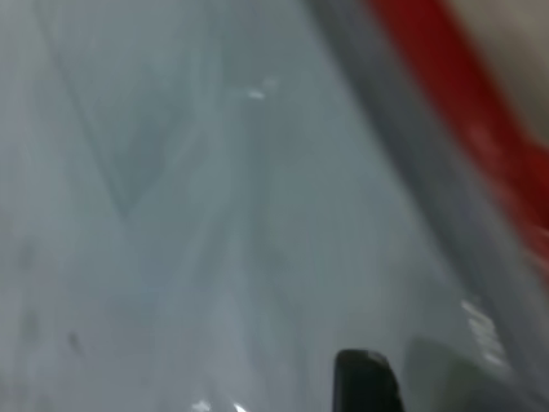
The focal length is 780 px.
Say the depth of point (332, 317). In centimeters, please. 18 cm or so.
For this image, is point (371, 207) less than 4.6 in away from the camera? no
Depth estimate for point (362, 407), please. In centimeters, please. Close to 11 cm.
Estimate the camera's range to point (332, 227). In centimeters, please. Somewhere near 18 cm.
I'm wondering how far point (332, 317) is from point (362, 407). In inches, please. About 3 in.
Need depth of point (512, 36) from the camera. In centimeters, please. Its depth is about 15 cm.
